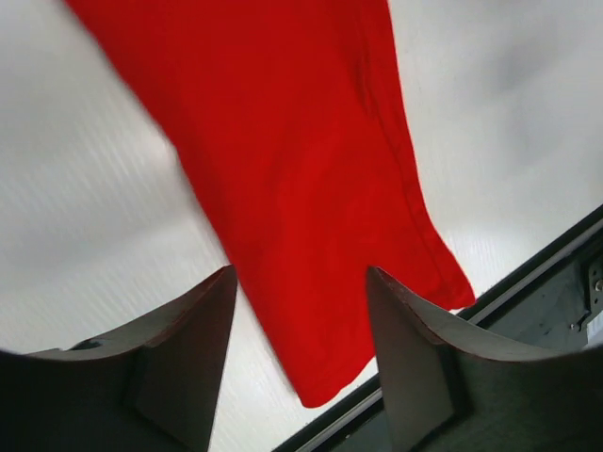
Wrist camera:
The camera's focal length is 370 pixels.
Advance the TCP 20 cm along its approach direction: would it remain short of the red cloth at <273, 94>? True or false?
False.

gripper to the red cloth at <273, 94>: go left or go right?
Left.

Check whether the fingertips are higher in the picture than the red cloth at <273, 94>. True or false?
False.

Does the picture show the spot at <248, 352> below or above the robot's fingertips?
Below.

